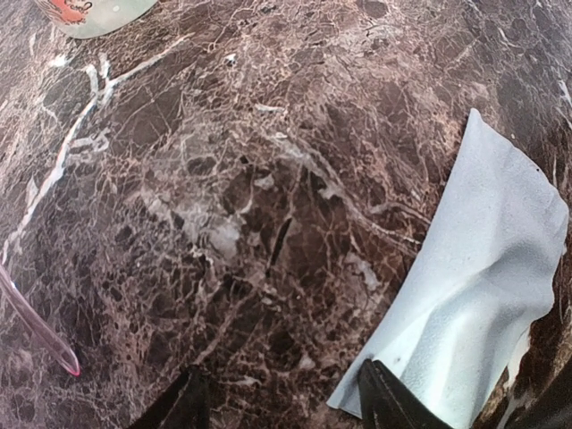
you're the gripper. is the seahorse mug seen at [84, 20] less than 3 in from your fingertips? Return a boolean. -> false
